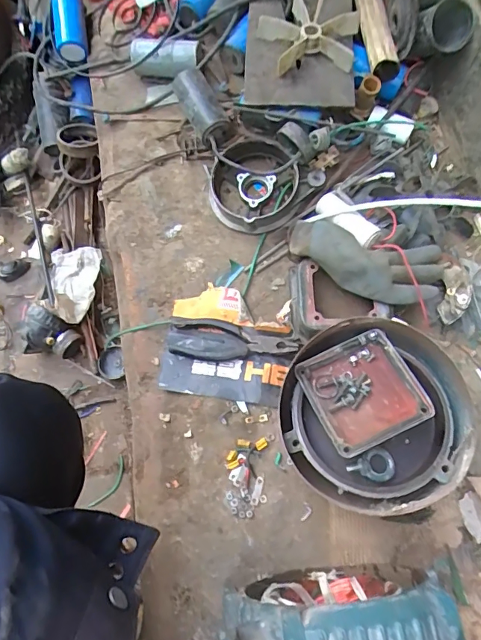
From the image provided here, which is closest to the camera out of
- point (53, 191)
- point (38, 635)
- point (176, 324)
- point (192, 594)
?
point (38, 635)

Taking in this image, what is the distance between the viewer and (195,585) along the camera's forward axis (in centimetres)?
49.9

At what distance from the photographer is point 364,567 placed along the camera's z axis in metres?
0.467

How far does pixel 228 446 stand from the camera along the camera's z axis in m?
0.543

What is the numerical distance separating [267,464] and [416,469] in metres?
0.166

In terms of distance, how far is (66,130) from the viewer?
2.874 feet

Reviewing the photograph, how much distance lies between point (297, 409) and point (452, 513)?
0.209m

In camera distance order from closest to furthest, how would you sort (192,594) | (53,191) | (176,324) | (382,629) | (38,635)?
(38,635) → (382,629) → (192,594) → (176,324) → (53,191)

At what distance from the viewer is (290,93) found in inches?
24.05

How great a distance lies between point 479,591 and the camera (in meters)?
0.476

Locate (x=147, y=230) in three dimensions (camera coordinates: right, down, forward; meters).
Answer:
(-0.136, -0.132, 0.660)

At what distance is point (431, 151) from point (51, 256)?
0.644 metres

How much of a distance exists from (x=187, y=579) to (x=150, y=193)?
1.692 feet

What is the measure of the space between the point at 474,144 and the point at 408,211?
5.05 inches

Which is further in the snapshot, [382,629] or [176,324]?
[176,324]

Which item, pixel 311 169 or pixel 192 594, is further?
pixel 311 169

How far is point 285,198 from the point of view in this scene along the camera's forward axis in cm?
63.3

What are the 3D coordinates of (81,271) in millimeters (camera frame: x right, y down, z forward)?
(-274, -84, 776)

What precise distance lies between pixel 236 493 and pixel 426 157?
0.533m

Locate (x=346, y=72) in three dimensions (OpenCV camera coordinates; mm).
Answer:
(143, -336, 611)

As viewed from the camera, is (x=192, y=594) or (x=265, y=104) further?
(x=265, y=104)

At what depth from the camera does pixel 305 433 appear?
48.5 centimetres

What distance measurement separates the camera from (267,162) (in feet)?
2.217
